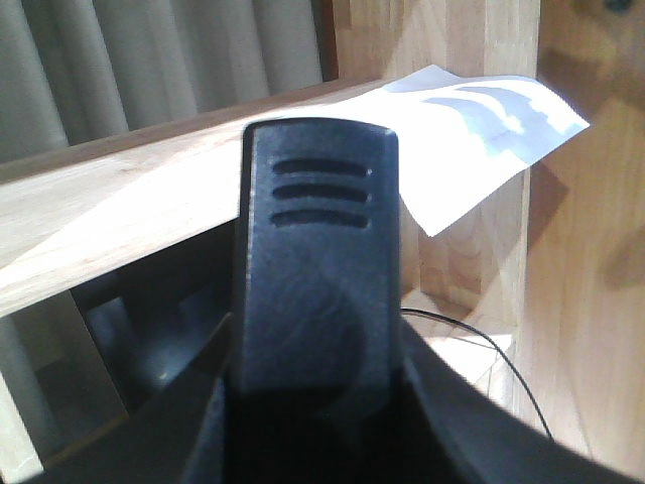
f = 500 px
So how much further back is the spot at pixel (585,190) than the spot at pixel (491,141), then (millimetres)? approx. 192 mm
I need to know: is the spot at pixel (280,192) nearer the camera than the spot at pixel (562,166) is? yes
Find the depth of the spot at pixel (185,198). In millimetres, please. approx. 319 mm
